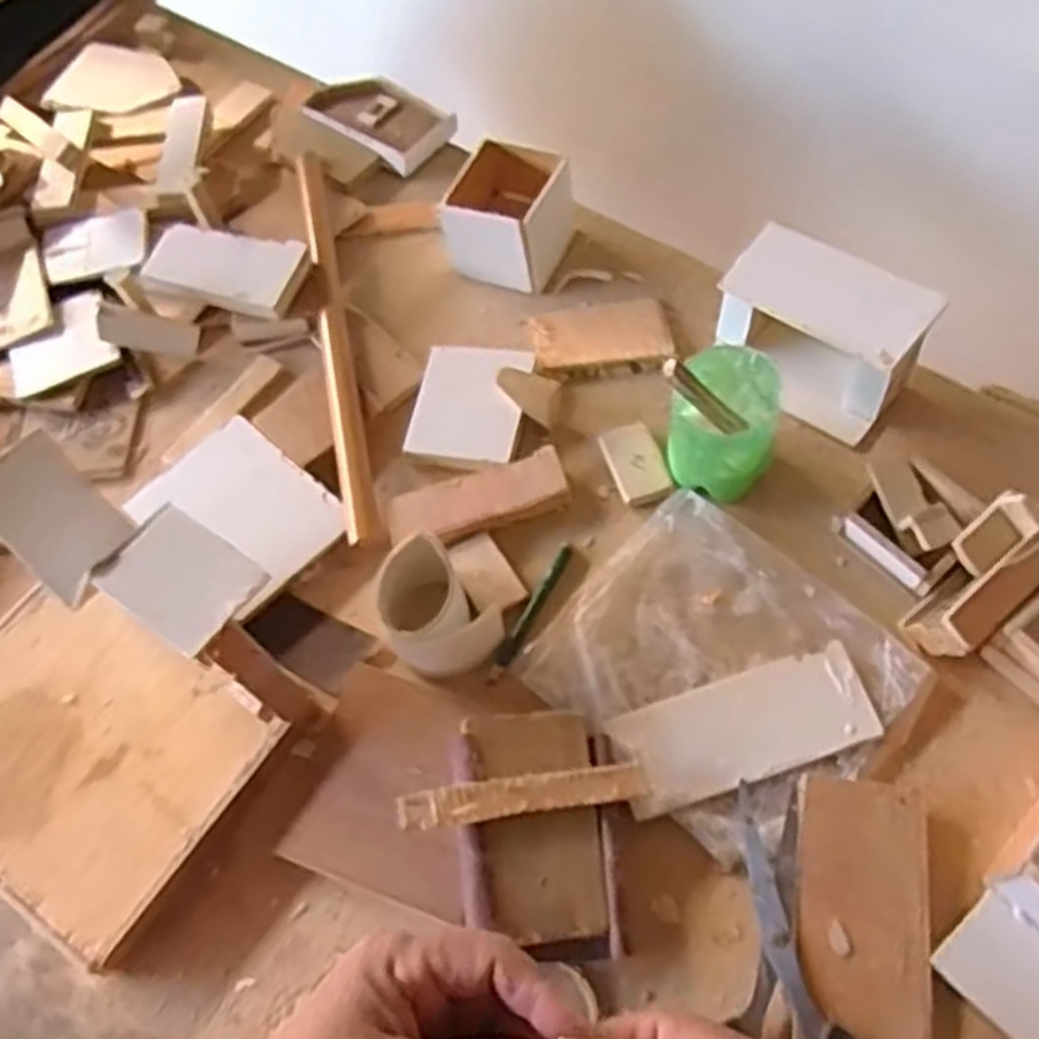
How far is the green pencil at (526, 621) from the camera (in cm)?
52.8
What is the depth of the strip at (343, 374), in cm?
62.2
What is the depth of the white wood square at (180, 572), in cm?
37.0
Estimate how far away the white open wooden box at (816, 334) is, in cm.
56.5
